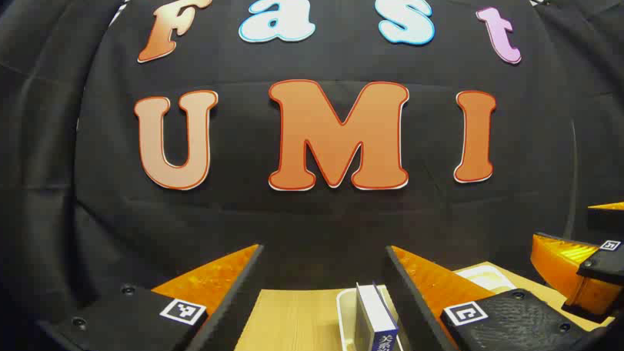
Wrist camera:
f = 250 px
need distance point (344, 129) to point (127, 168)
Measure in cm.
Answer:
~70.5 cm
Which is at less depth: point (285, 138) or point (344, 329)?
Answer:
point (344, 329)
Depth to point (344, 129), please. Measure in cm.
Answer:
~60.2 cm
How much is the distance from point (311, 321) to point (176, 29)? Measure in cm.
Answer:
~108.7 cm
Work out how far point (176, 29) is from the camera's viewpoint. Measure in cm.
Answer:
~60.6 cm
Between point (285, 138) and point (492, 167), what's the distance? Measure in cm.
Answer:
~61.1 cm
Depth reading at point (311, 321)? Measure in cm.
Answer:
~53.4 cm
Tell me if point (127, 168) is nearer to the camera than 100 cm. Return a boolean.
Answer:
true
